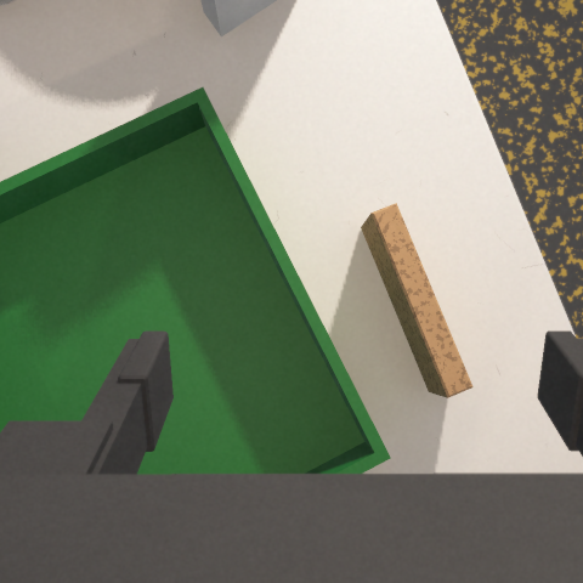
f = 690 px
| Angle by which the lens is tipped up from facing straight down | 4 deg |
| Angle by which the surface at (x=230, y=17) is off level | 90 deg |
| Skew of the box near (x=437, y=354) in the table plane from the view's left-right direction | 68 deg |
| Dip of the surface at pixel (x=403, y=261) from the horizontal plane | 0 deg |
